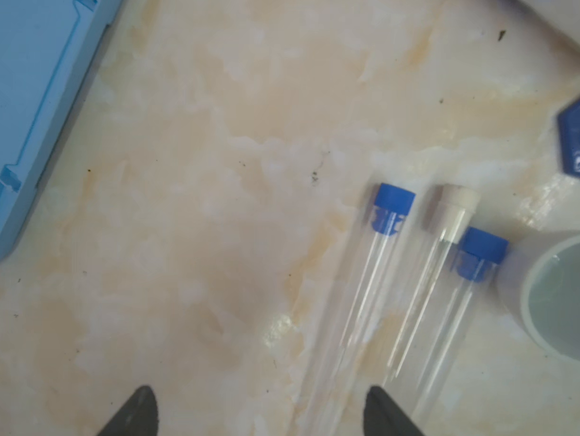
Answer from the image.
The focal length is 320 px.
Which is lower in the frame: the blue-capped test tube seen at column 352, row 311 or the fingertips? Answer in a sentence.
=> The fingertips are lower in the frame.
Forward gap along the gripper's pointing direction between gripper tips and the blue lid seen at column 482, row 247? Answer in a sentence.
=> Looking down the gripper's axis, the fingertips are behind the blue lid seen at column 482, row 247 by 5.3 cm.
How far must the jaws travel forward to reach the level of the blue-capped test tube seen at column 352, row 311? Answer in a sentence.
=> For the fingertips to be even with the blue-capped test tube seen at column 352, row 311, the arm must advance 6.3 cm.
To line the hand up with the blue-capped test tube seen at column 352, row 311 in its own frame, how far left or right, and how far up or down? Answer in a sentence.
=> The alignment correction needed for the blue-capped test tube seen at column 352, row 311 in the tool frame is 5.0 cm to the right and 2.2 cm down.
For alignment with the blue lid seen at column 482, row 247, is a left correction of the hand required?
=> No.
